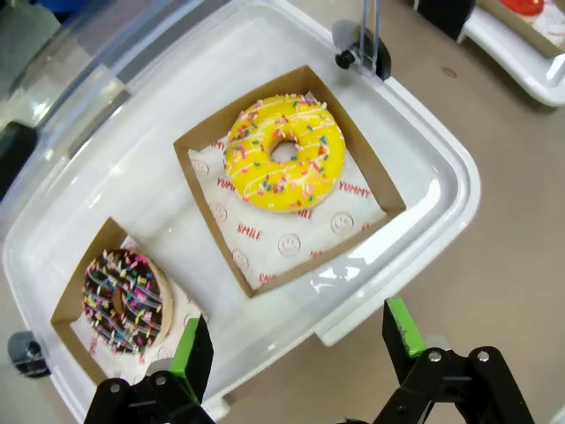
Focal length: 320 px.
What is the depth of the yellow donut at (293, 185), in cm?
24.0
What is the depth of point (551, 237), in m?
0.218
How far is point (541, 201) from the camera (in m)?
0.224
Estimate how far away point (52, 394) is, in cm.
27.7
